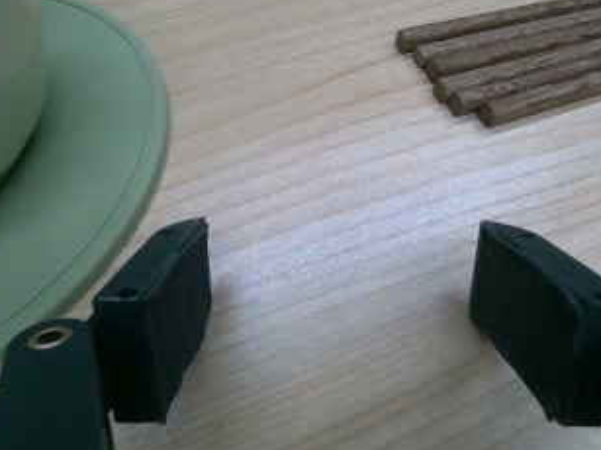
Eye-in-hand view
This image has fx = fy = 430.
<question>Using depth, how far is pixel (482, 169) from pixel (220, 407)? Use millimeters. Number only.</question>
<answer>98</answer>
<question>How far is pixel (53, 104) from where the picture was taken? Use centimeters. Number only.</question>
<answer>13.3</answer>
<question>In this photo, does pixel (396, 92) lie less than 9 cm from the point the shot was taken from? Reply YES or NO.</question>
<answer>NO</answer>
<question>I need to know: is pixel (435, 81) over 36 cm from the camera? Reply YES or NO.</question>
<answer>NO</answer>
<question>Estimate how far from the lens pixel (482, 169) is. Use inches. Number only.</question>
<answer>5.0</answer>
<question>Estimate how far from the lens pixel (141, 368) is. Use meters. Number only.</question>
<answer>0.065</answer>
